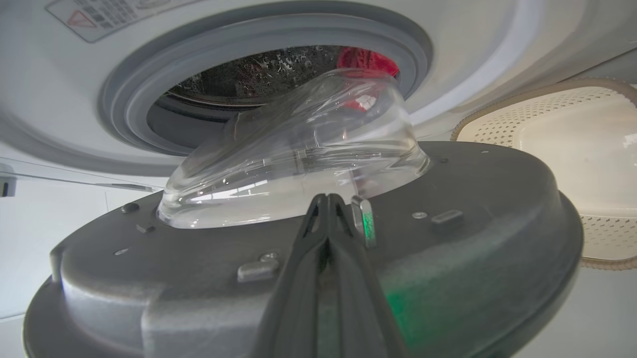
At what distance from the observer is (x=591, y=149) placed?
329mm

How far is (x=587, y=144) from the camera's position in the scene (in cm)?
33.1

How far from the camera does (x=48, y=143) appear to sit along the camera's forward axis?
9.09 inches

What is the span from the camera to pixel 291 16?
130mm

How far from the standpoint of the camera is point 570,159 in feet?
1.180

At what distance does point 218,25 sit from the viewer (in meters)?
0.131

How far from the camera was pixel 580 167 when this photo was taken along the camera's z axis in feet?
1.145

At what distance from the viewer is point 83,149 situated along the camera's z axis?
0.260 metres
